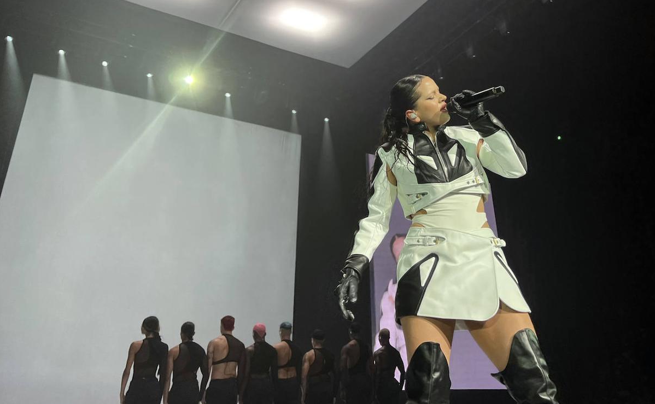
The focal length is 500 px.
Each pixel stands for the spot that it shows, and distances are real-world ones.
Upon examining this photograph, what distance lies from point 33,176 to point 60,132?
64 cm

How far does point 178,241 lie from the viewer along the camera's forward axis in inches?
250

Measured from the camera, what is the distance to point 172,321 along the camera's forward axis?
607 cm

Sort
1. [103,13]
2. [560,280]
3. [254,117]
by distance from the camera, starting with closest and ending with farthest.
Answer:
[560,280] → [103,13] → [254,117]

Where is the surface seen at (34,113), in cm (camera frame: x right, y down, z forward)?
(-355, -107, 601)

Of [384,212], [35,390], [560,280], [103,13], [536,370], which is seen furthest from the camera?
[103,13]

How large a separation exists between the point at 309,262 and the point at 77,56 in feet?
13.6

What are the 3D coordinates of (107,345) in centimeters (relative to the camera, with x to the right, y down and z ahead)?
(-251, 164, 567)

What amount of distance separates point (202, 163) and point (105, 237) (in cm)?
155

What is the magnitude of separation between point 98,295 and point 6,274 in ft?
3.16

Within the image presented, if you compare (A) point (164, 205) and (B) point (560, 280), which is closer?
(B) point (560, 280)

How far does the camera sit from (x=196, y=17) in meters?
6.44

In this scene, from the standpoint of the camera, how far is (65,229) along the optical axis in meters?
5.85

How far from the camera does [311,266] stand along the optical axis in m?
7.15

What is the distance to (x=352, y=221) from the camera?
771cm

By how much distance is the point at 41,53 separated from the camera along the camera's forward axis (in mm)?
6265

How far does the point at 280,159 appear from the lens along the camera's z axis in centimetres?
734

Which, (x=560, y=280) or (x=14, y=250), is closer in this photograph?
(x=560, y=280)

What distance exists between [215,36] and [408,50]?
2589 mm

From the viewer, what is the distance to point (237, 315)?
21.0ft

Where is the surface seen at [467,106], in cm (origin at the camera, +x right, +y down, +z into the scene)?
(52, -36, 188)

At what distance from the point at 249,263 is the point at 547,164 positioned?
3873mm
